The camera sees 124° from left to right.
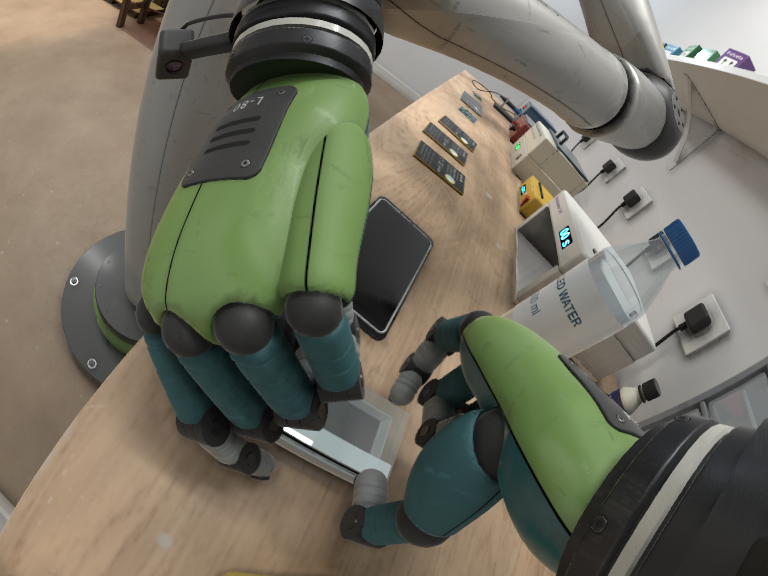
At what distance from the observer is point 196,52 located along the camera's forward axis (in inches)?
5.65

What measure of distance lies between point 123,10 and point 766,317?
2.846 meters

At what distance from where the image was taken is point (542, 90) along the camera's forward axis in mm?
190

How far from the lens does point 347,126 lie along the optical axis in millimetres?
102

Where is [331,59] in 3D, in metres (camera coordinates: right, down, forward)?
(-0.018, -0.078, 0.102)

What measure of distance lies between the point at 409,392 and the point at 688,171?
86.3 cm

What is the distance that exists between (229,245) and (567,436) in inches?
3.69

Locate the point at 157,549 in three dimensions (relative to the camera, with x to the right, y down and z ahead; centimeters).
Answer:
(-10.0, 11.5, 10.3)

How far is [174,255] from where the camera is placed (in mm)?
87

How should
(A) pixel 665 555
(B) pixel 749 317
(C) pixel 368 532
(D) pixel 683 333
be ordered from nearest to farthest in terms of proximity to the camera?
(A) pixel 665 555 < (C) pixel 368 532 < (B) pixel 749 317 < (D) pixel 683 333

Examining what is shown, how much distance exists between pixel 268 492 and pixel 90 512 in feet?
0.294

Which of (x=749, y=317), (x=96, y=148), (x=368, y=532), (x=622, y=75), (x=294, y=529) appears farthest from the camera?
(x=96, y=148)

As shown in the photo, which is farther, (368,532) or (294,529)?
(294,529)

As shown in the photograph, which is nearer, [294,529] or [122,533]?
[122,533]

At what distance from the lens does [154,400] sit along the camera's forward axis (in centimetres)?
14.0

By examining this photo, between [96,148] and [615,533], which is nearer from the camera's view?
[615,533]

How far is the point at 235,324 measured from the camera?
0.082 m

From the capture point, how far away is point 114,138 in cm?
103.2

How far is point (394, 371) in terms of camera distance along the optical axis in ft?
0.783

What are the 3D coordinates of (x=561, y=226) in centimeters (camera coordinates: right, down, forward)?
(21.3, -7.4, 38.6)

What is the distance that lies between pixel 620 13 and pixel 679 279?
0.473 m

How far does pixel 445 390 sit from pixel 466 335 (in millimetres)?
47

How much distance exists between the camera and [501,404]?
9.1 centimetres
